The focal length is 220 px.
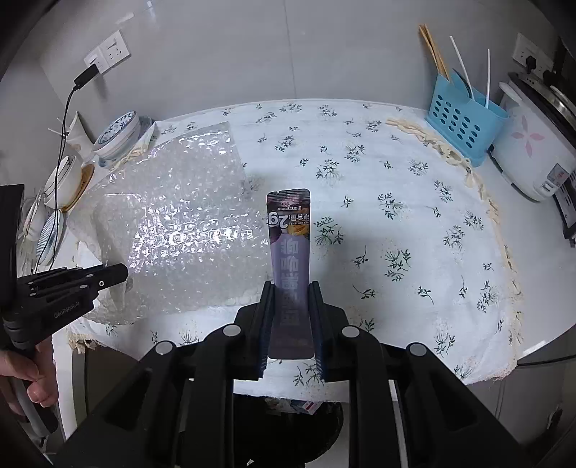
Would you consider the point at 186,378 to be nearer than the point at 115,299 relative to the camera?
Yes

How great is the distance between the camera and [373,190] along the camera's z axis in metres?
0.309

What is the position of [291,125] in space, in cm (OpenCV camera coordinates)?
(-0.3, -21.3, 39.7)

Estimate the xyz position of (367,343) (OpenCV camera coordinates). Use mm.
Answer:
(26, 38, 68)

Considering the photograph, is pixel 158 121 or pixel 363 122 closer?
pixel 363 122

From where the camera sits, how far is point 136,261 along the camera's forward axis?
180 mm

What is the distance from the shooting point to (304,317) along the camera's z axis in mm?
116

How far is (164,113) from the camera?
469 millimetres

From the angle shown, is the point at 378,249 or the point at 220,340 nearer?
the point at 220,340

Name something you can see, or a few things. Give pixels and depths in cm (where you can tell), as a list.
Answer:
- dark trash bin (288, 406)
- white rice cooker (532, 154)
- black cable (62, 140)
- blue utensil basket (464, 126): 28.4 cm
- long purple snack wrapper (289, 245): 12.3 cm

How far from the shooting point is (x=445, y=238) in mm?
261

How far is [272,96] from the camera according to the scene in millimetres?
441

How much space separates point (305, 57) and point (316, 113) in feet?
0.427

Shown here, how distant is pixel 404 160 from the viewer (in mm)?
333

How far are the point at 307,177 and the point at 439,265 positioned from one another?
0.231 metres

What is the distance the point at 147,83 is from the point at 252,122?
327 millimetres

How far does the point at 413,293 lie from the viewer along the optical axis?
236 millimetres

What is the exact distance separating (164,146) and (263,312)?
0.581 feet
